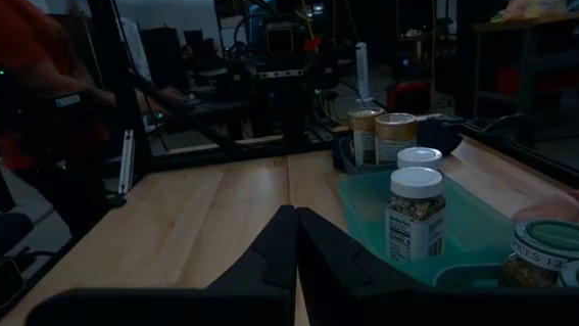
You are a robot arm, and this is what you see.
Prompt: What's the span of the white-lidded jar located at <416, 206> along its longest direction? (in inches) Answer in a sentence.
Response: Measured end to end, the white-lidded jar located at <416, 206> is approximately 3.4 inches.

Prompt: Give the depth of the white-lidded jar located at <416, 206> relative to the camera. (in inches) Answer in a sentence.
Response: From where the picture was taken, the white-lidded jar located at <416, 206> is about 11.6 inches away.

